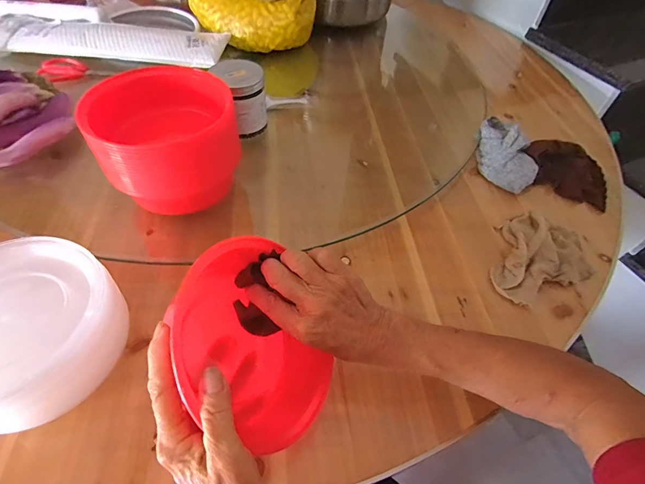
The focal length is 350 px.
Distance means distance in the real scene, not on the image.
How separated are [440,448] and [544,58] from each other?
0.98 meters

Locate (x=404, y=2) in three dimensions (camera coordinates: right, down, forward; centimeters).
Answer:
(25.5, -74.0, 111.4)

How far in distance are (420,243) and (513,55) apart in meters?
0.71

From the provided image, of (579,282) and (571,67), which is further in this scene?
(571,67)

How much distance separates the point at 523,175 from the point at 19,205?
754 millimetres

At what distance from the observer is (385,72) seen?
1032mm

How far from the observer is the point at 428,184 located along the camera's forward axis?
0.58m

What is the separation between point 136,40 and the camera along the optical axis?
70.6cm

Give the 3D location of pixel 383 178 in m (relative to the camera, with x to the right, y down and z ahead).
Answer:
(0.101, -0.104, 0.584)

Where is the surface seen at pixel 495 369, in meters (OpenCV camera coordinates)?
(0.148, 0.109, 0.299)

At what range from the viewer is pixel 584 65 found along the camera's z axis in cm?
83.1

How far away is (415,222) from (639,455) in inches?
13.80

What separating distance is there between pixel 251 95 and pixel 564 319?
0.53 meters

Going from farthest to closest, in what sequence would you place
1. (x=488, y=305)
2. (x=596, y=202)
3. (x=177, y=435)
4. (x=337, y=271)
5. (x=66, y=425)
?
(x=596, y=202)
(x=488, y=305)
(x=66, y=425)
(x=337, y=271)
(x=177, y=435)

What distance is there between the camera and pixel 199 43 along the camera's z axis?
2.277ft

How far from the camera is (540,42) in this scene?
3.032 ft

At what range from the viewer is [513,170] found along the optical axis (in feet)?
1.85

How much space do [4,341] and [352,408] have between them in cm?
33.8

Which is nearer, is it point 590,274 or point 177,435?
point 177,435

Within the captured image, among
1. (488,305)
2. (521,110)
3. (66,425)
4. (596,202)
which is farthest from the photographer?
(521,110)

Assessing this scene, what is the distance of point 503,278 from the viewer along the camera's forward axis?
46.3cm

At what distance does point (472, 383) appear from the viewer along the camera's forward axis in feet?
1.01
